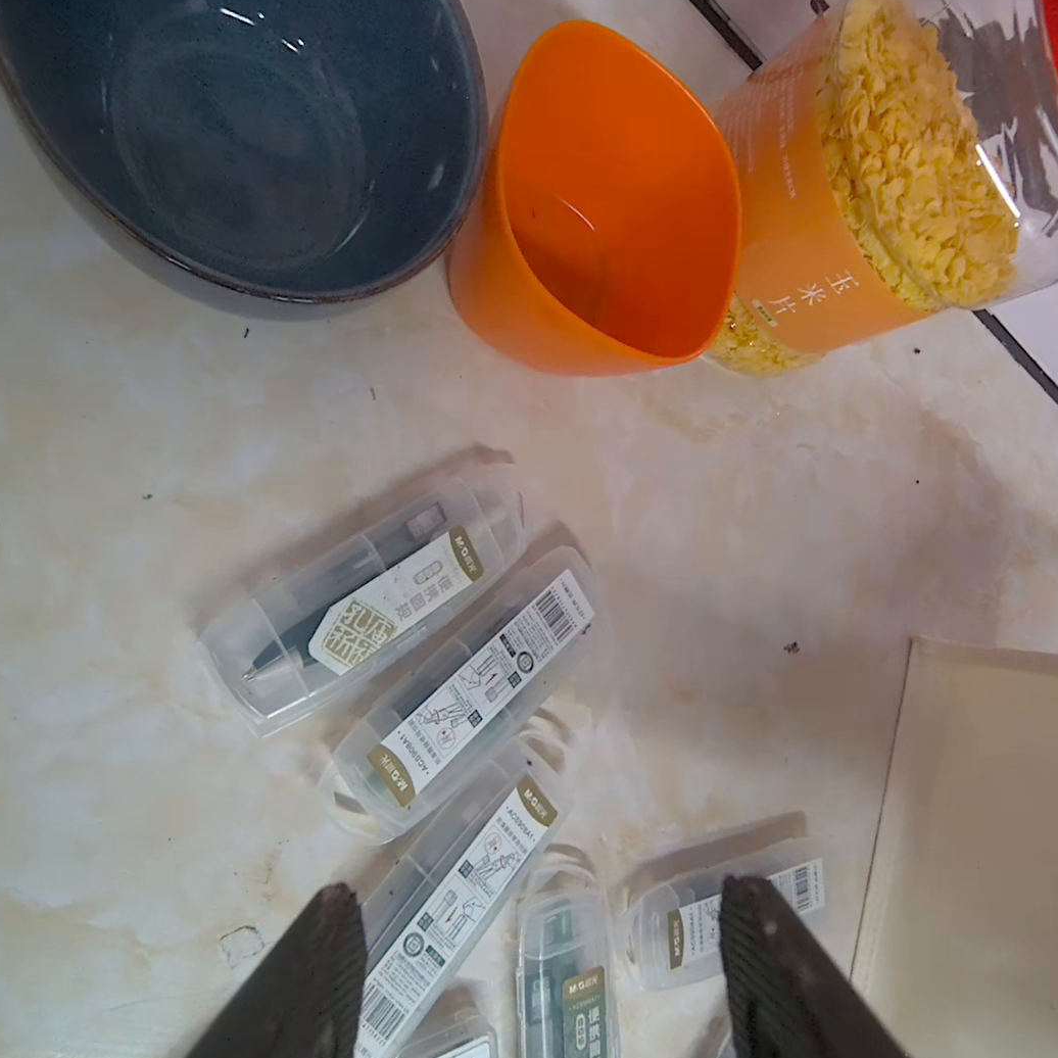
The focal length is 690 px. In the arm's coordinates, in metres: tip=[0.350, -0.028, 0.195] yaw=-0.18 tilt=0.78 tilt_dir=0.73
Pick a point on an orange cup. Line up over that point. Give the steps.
Orange cup: at (591, 267)
Spot straight below the gripper: (279, 745)
Offset right in the image ≈ 0.134 m
Offset up in the image ≈ 0.202 m
Image right, in the arm's axes = (cos(yaw), sin(yaw)) = (cos(-0.18), sin(-0.18)) = (0.984, -0.179)
Image up, in the arm's axes = (-sin(yaw), cos(yaw)) = (0.179, 0.984)
Move = offset right * image right + offset up * image up = 0.134 * (0.984, -0.179) + 0.202 * (0.179, 0.984) = (0.168, 0.175) m
Target = tip + move = (0.350, -0.028) + (0.168, 0.175) = (0.518, 0.147) m
Distance to move = sqrt(0.168^2 + 0.175^2) = 0.243 m
Lined up to begin with (within 0.02 m)? 0.243 >= 0.02, so no
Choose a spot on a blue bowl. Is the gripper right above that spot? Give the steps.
Blue bowl: at (251, 100)
Spot straight below the gripper: (279, 745)
Offset right in the image ≈ -0.022 m
Offset up in the image ≈ 0.218 m
Image right, in the arm's axes = (cos(yaw), sin(yaw)) = (cos(-0.18), sin(-0.18)) = (0.984, -0.179)
Image up, in the arm's axes = (-sin(yaw), cos(yaw)) = (0.179, 0.984)
Move = offset right * image right + offset up * image up = -0.022 * (0.984, -0.179) + 0.218 * (0.179, 0.984) = (0.017, 0.218) m
Target = tip + move = (0.350, -0.028) + (0.017, 0.218) = (0.367, 0.190) m
Distance to move = sqrt(0.017^2 + 0.218^2) = 0.219 m
Lined up (within 0.02 m)? 0.219 >= 0.02, so no
